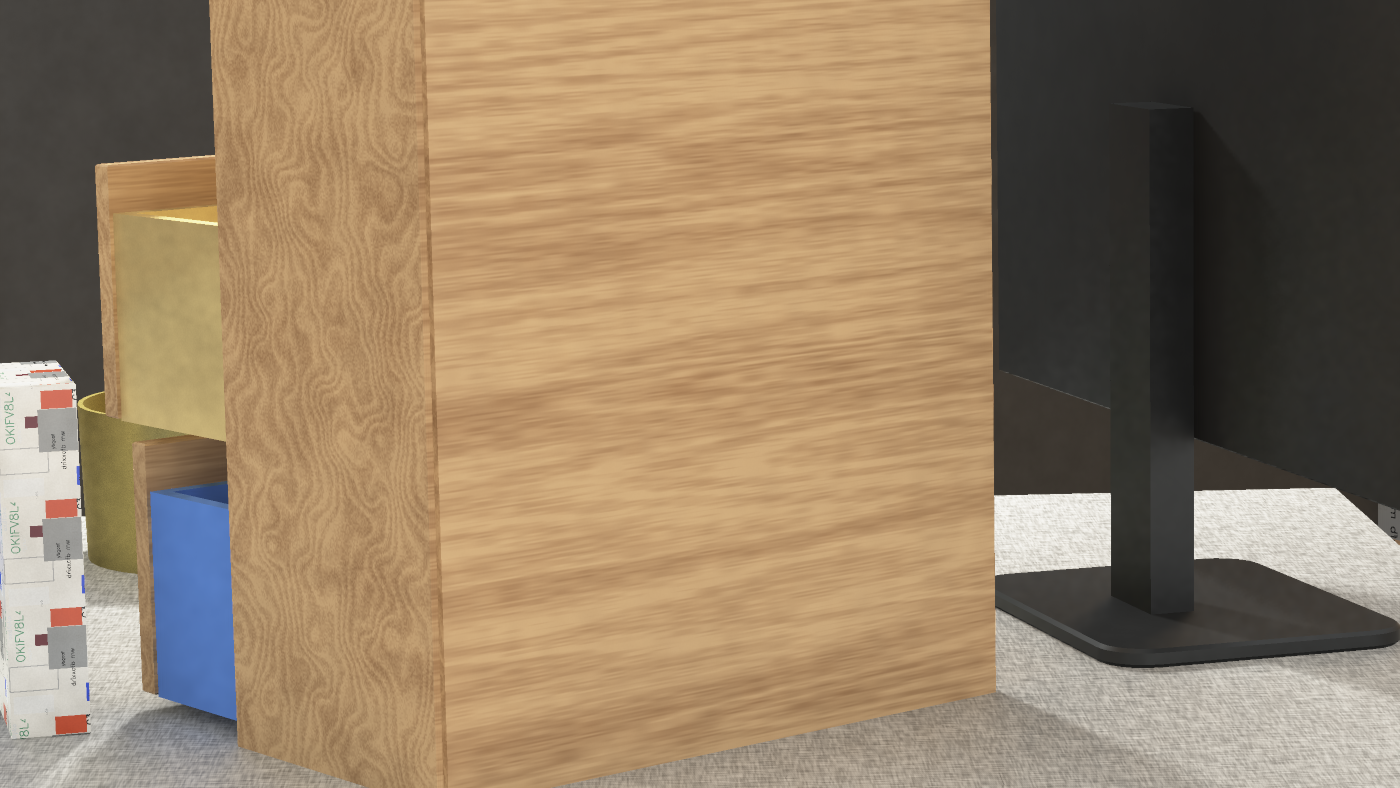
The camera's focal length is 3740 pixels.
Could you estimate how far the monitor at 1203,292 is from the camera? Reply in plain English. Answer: Estimated at 1.97m.
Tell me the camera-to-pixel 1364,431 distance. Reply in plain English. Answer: 1.80m or so.
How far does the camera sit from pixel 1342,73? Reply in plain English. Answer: 1.80m from the camera.
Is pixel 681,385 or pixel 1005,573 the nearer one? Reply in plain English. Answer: pixel 681,385
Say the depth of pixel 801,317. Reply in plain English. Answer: It's 1.76m away.
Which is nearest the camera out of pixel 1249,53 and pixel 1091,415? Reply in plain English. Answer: Closer: pixel 1249,53
